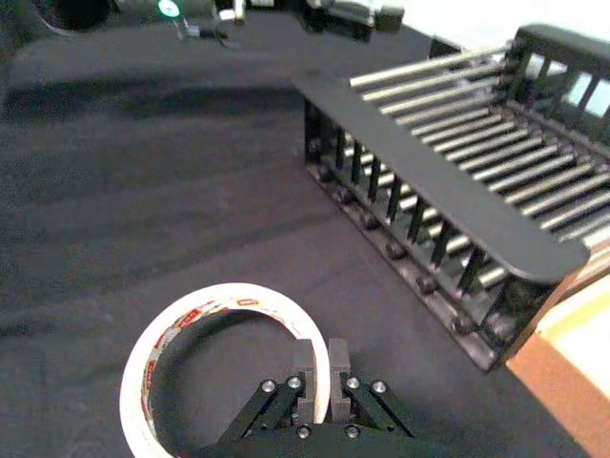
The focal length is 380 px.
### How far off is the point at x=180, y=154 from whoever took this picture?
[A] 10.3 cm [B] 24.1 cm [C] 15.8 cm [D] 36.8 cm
D

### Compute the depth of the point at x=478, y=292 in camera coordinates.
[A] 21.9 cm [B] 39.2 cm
A

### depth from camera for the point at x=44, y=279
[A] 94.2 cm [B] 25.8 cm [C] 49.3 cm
B

